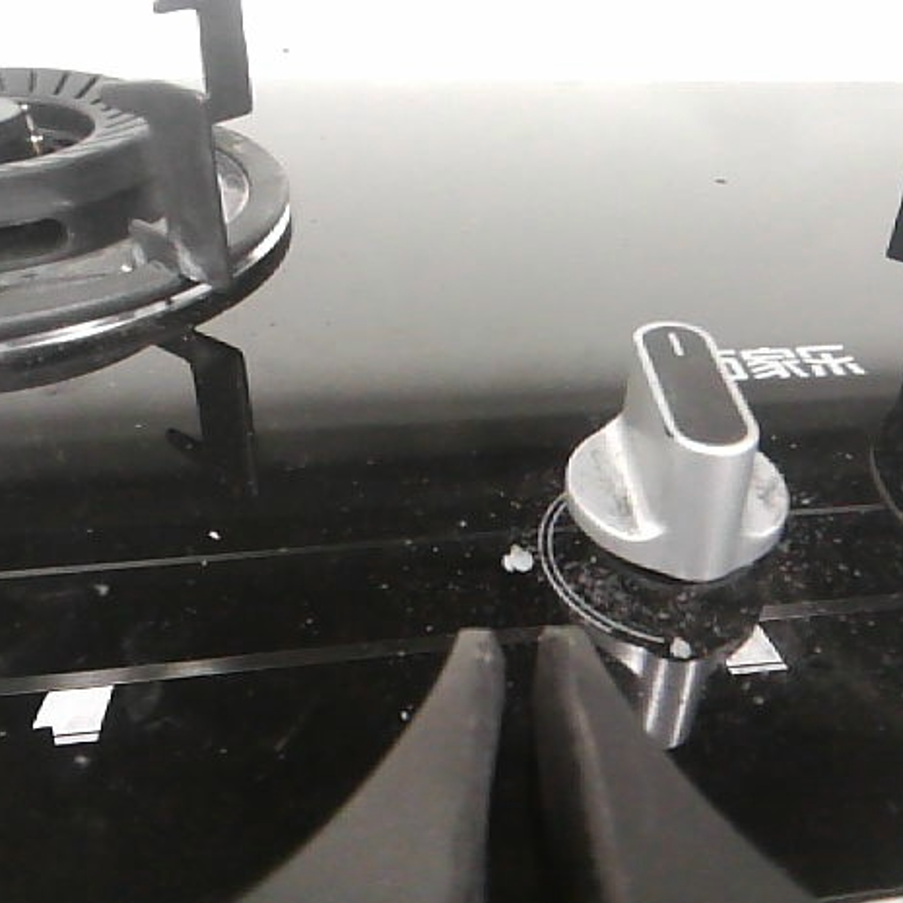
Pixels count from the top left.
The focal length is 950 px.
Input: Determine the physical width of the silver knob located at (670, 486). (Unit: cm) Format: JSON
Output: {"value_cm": 4}
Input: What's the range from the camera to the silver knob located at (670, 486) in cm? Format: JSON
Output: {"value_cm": 17}
